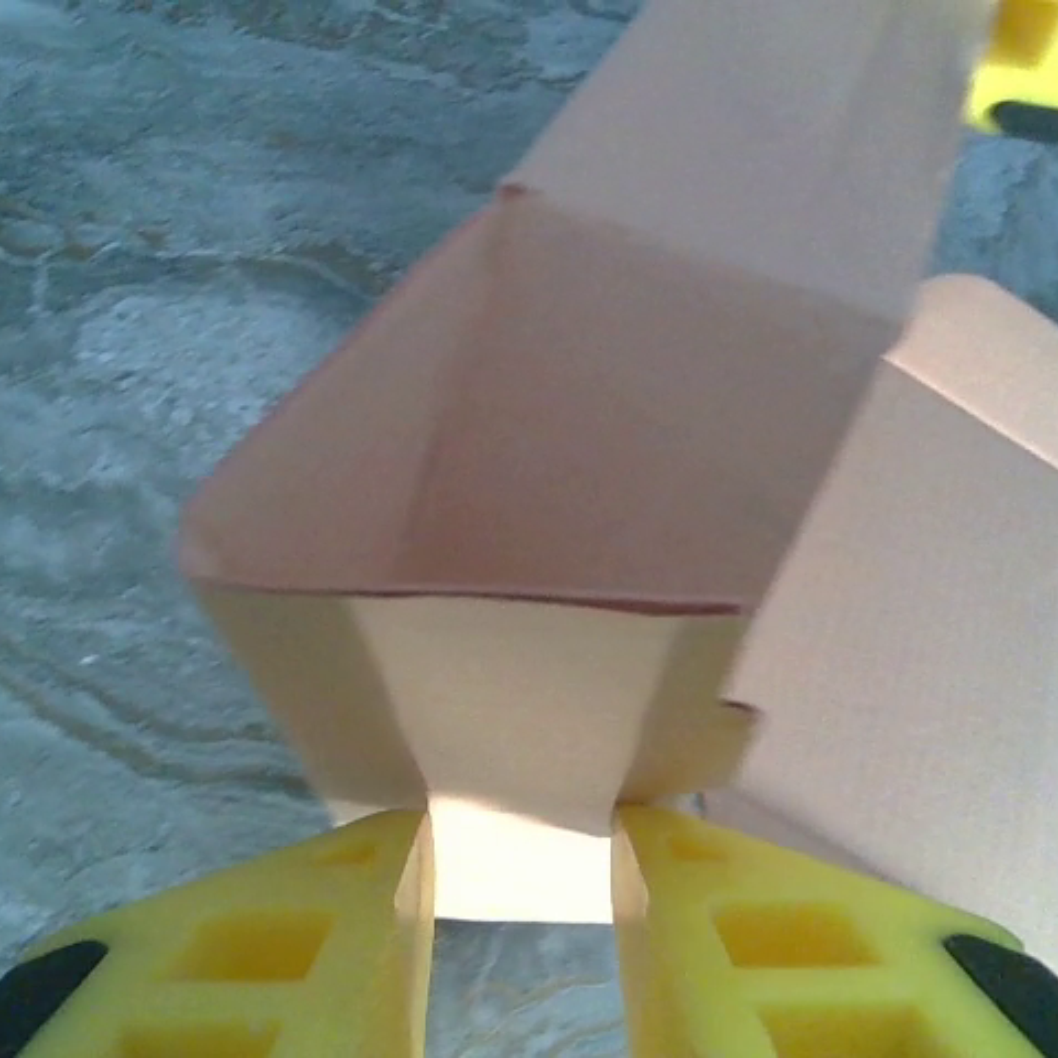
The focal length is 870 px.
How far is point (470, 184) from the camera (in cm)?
23.1
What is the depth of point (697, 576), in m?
0.076
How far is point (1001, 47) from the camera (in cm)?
13.1
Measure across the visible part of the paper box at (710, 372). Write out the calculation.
Actual size ≈ 10.7 cm
Edges: (322, 792), (962, 102)
Size in pixels = sqrt((962 - 322)^2 + (792 - 102)^2) = 941 px
